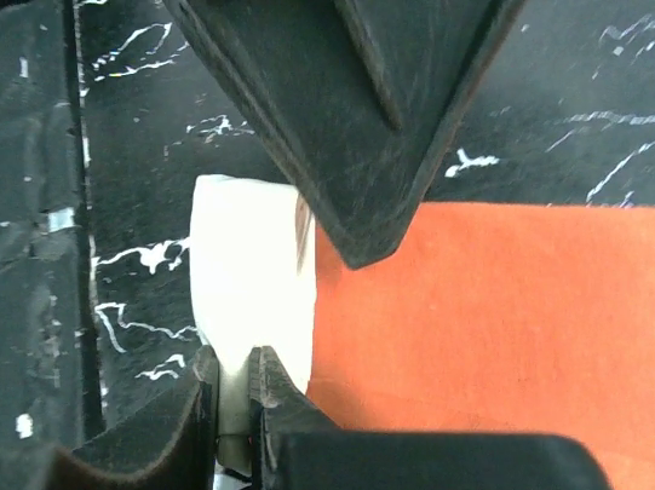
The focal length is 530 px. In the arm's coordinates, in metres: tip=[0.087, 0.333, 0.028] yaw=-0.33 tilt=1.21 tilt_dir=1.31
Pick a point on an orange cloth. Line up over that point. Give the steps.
Orange cloth: pixel (573, 321)
Going straight down, the gripper lands at: (247, 368)
Offset right in the picture ~ 0.091 m
Offset up in the picture ~ 0.006 m
Picture right, in the arm's axes = (cos(yaw), sin(yaw)) = (cos(-0.33), sin(-0.33)) = (0.946, -0.324)
Picture up, in the arm's axes = (-sin(yaw), cos(yaw)) = (0.324, 0.946)
Move = offset right * picture right + offset up * picture up = 0.091 * (0.946, -0.324) + 0.006 * (0.324, 0.946) = (0.088, -0.024) m
New position = tip + move = (0.087, 0.333) + (0.088, -0.024) = (0.175, 0.309) m
Distance to move = sqrt(0.088**2 + (-0.024)**2) = 0.091 m
Lined up before moving (within 0.02 m)? 0.091 >= 0.02, so no
